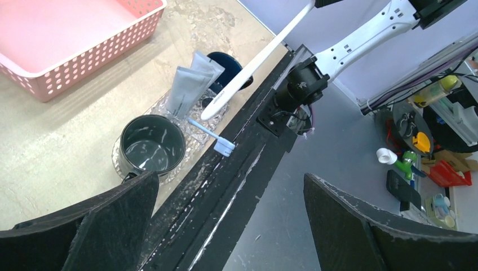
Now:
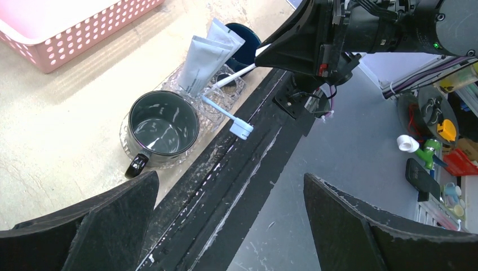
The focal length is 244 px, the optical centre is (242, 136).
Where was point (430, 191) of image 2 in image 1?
[411, 200]
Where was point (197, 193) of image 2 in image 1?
[185, 209]
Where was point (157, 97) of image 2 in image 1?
[146, 121]
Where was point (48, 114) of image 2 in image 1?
[45, 139]
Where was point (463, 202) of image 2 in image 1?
[452, 213]
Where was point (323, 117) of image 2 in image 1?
[304, 134]
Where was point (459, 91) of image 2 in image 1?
[433, 105]
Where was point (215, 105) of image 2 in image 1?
[200, 126]
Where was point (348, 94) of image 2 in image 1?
[328, 112]
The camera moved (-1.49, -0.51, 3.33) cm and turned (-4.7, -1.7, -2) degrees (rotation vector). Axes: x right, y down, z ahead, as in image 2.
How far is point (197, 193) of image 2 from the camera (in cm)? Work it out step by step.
In image 1: (185, 209)
Lens distortion: small
Corrected for the turn = (185, 209) rotated by (4.7, 1.7, 2) degrees = (192, 185)
Parallax in y = 185 - 193 = -8 px, too small to triangulate
Depth ~ 39.6 cm
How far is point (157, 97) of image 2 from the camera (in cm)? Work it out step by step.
In image 1: (146, 121)
Lens distortion: small
Corrected for the turn = (146, 121) rotated by (4.7, 1.7, 2) degrees = (154, 98)
Parallax in x = 154 - 157 = -3 px, too small to triangulate
Depth ~ 33.2 cm
